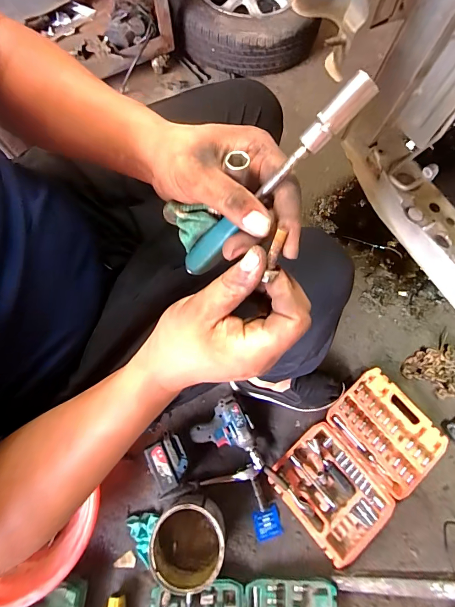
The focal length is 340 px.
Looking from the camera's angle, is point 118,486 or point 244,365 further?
point 118,486

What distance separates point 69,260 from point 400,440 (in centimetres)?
85.3

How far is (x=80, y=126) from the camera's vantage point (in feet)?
0.990

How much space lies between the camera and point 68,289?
1.186ft

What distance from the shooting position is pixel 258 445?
0.880 m

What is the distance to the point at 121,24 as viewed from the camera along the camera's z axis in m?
1.033

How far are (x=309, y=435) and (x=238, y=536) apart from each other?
271 mm

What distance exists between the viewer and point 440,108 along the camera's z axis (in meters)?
0.415

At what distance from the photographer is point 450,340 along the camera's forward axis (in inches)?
37.16

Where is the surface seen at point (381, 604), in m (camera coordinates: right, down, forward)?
(0.341, 0.641, 0.792)

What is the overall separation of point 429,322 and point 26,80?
1.047 m

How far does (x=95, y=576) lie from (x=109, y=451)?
804 millimetres

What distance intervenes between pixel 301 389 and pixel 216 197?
72.1cm

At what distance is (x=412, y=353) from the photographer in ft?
3.053

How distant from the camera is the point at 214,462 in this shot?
34.08 inches

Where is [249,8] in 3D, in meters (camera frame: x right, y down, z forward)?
(0.082, -1.033, 1.074)

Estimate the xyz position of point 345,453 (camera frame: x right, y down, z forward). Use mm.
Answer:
(291, 348, 846)

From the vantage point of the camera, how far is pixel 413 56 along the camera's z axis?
379 millimetres

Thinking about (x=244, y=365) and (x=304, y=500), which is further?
(x=304, y=500)

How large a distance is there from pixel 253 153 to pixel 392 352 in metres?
0.855
